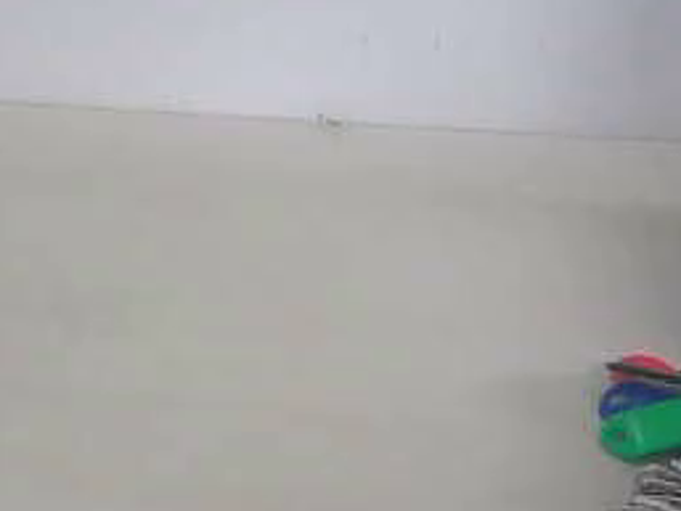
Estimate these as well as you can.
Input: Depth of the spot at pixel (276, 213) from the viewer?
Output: The spot at pixel (276, 213) sits 60.8 centimeters from the camera.
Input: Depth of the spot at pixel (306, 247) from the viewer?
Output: The spot at pixel (306, 247) sits 57.9 centimeters from the camera.
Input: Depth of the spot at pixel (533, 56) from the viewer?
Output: The spot at pixel (533, 56) sits 68.7 centimeters from the camera.
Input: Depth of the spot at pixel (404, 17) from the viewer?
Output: The spot at pixel (404, 17) sits 67.7 centimeters from the camera.
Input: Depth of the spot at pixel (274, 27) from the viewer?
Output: The spot at pixel (274, 27) sits 68.1 centimeters from the camera.
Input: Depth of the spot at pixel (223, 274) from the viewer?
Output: The spot at pixel (223, 274) sits 55.2 centimeters from the camera.
